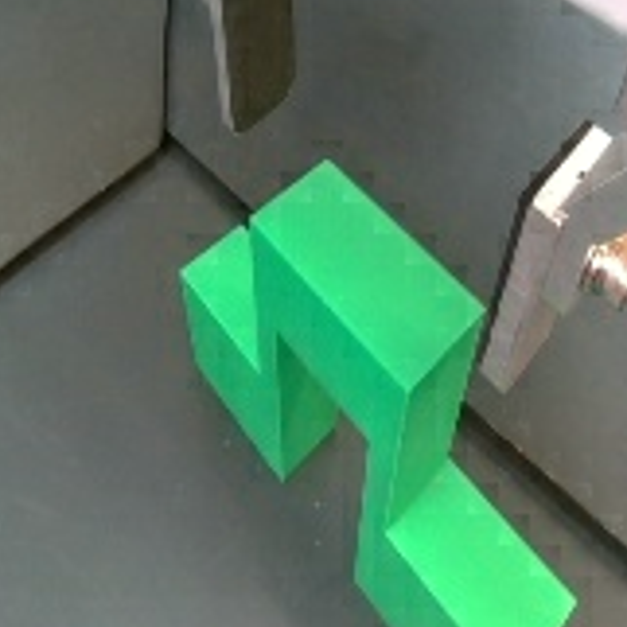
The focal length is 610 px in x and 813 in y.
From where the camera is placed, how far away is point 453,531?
0.611 feet

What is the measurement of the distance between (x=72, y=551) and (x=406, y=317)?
151mm

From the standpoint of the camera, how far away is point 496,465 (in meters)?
0.249

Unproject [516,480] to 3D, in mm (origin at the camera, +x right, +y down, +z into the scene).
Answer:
(83, 51, 246)

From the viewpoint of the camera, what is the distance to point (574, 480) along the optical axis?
23.0 centimetres

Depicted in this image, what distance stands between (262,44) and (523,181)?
0.126 meters

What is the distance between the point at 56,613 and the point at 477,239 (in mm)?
194

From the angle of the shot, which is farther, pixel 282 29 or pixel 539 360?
pixel 539 360

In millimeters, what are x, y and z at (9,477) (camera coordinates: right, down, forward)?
(-121, 49, 245)

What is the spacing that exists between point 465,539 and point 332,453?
7.8 cm

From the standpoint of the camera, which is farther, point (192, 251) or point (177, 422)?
point (192, 251)

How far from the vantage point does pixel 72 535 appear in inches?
9.16

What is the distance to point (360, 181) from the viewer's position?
11.12 inches

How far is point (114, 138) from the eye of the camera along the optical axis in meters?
0.324

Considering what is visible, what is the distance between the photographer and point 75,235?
312 millimetres

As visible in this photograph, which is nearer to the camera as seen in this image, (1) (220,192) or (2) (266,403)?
(2) (266,403)

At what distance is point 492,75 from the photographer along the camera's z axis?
0.831ft

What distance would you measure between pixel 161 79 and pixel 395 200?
150 millimetres

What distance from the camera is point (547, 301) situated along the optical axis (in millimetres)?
119

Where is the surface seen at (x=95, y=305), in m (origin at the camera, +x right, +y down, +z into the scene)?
(-0.102, -0.003, 0.289)

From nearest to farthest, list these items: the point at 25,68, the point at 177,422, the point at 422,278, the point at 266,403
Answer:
the point at 422,278 < the point at 266,403 < the point at 177,422 < the point at 25,68

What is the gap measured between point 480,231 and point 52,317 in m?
0.195

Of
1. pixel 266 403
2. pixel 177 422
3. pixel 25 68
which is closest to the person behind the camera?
pixel 266 403
